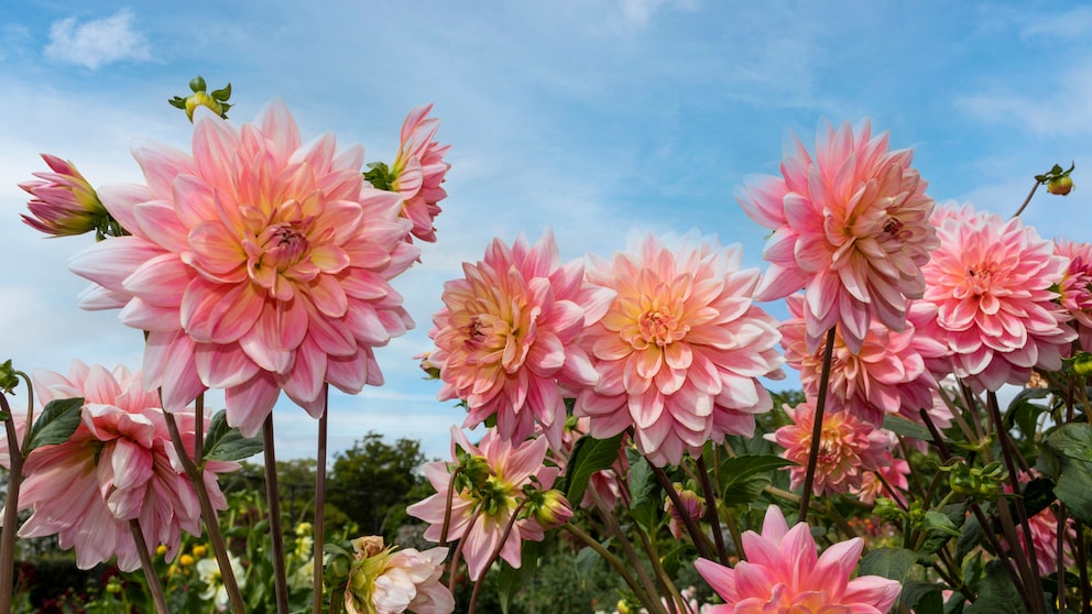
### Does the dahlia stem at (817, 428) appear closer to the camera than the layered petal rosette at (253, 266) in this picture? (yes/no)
No.

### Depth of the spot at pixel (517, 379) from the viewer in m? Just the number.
0.673

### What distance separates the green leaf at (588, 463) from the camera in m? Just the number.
0.755

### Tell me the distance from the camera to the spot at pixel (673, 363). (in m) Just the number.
0.690

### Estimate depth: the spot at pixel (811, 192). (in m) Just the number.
0.695

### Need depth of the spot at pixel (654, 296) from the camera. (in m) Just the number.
0.709

